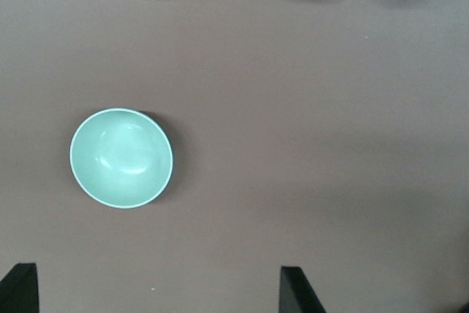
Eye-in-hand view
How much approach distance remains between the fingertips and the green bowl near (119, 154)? The green bowl near (119, 154): 42.0 centimeters.
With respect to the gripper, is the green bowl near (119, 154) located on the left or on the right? My answer: left.
